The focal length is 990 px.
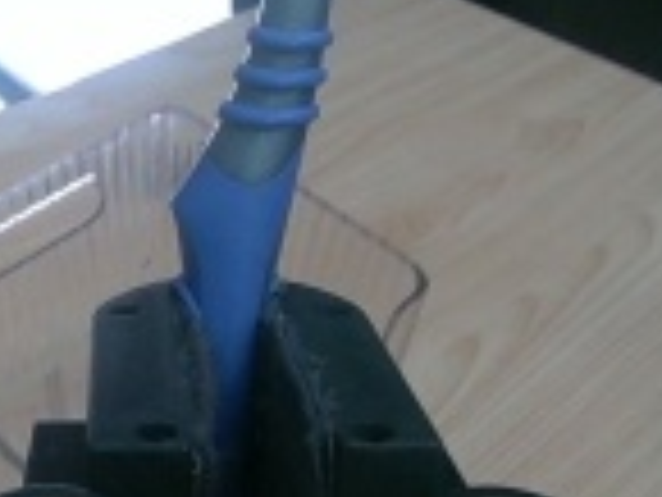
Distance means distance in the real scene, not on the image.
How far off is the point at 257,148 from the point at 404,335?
0.527 feet

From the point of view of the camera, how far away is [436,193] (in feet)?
1.516

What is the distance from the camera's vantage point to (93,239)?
27.2cm

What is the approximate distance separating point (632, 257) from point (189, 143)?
0.745 feet

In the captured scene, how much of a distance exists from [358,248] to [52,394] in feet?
0.324

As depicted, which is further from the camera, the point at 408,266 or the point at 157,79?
the point at 157,79

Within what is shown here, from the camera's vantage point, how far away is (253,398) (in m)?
0.100

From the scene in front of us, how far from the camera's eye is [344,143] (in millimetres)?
487

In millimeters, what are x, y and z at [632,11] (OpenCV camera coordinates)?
(405, -325, 1523)

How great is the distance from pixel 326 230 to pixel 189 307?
0.167 m

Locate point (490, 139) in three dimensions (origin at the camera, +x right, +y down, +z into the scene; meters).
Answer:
(0.072, -0.051, 0.502)

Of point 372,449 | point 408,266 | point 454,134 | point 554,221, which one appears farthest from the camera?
point 454,134

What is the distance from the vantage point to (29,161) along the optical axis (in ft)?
1.474

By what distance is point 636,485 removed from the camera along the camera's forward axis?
34.6cm

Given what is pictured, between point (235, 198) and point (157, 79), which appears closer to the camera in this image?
point (235, 198)

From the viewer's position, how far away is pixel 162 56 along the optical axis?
0.540 meters

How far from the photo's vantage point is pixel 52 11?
1.802 meters
